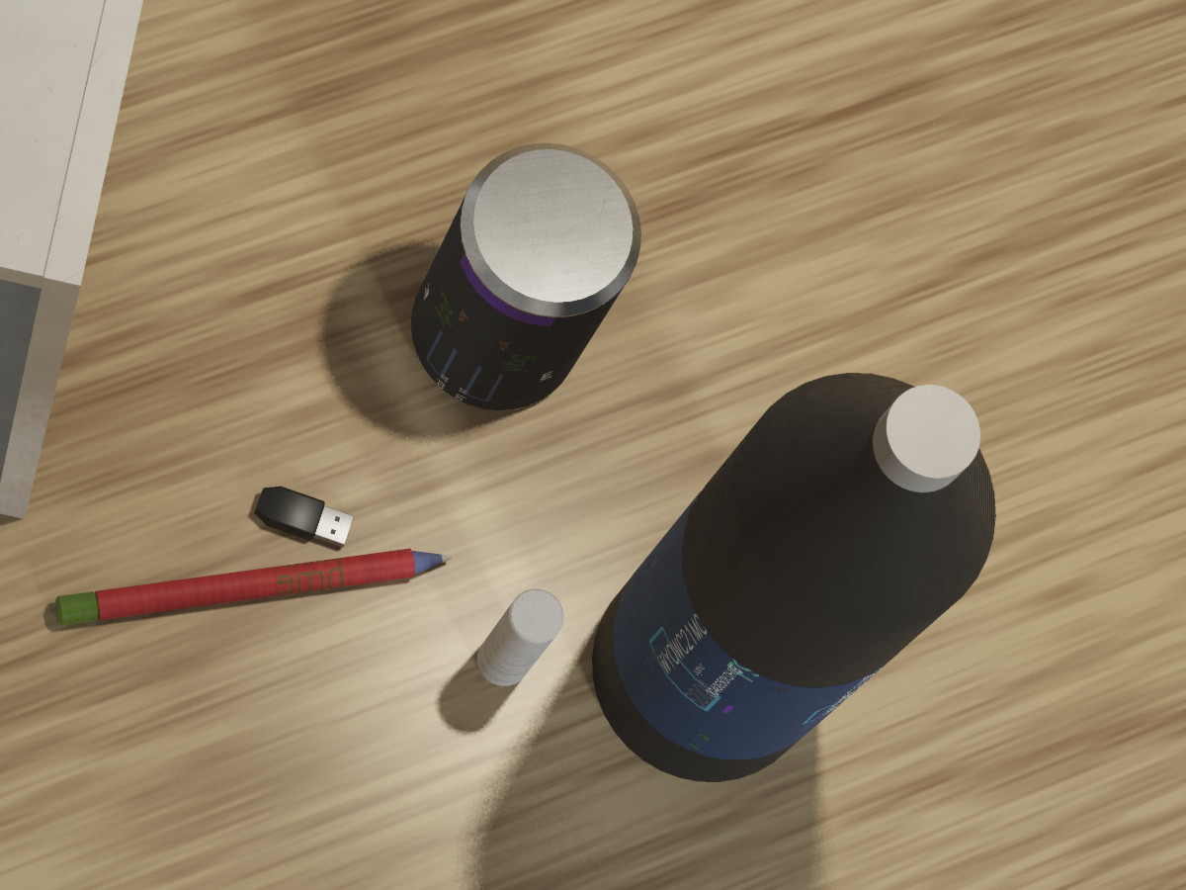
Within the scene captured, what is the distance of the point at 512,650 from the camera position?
1.447 metres

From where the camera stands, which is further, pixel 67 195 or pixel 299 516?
pixel 299 516

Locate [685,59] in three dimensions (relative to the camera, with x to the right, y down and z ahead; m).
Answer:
(0.037, -0.153, 1.584)

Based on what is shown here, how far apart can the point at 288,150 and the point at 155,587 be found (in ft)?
0.611

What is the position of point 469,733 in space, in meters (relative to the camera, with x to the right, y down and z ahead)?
(-0.046, 0.108, 1.486)

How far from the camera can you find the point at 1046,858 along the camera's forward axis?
4.977 ft

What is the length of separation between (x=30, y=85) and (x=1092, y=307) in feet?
1.687

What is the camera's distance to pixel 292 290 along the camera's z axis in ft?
4.995

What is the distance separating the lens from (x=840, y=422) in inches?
49.52

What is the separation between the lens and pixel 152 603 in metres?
1.466

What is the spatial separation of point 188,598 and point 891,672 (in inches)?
10.72

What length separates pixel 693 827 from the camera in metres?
1.493

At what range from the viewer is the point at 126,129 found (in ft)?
5.012

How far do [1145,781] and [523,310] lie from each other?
321 millimetres

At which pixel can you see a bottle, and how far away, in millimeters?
[796,574], 1271 millimeters

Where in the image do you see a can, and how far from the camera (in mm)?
[525,276], 1412 mm

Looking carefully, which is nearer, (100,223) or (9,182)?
(9,182)

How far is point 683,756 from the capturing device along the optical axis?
1.470m
